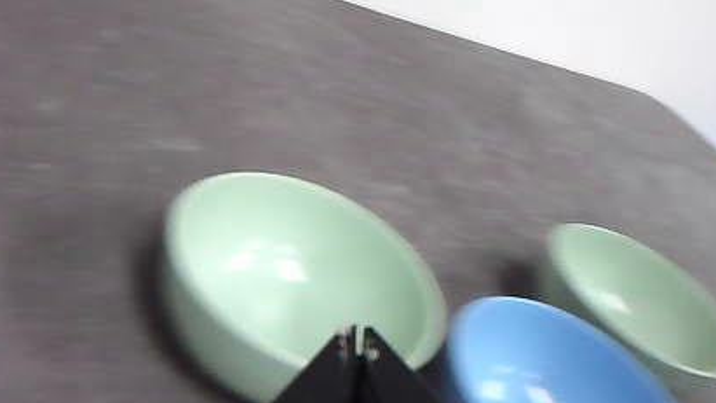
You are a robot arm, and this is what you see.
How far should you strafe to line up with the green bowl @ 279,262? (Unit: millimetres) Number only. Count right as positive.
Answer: -41
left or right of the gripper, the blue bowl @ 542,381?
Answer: right
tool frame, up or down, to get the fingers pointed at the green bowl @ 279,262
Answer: down
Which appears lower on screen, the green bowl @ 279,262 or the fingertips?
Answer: the fingertips
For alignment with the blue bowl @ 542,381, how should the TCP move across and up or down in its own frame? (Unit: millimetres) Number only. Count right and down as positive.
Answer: 105, 182
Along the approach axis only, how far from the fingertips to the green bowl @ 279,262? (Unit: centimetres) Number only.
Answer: 26.9
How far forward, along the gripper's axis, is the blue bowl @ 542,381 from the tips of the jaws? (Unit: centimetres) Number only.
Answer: 26.6
